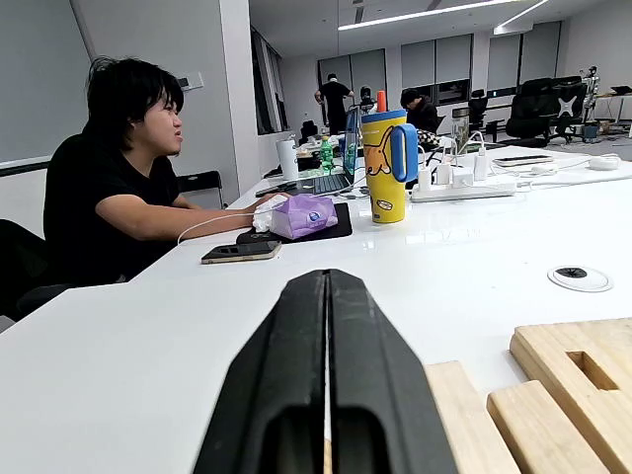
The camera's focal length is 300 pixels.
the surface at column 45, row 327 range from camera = 408 millimeters
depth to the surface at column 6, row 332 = 409 millimeters
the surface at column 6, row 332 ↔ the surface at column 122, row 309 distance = 157 millimeters
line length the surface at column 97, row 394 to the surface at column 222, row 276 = 238 millimeters
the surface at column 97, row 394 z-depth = 277 millimeters
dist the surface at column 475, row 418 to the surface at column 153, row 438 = 227 millimeters
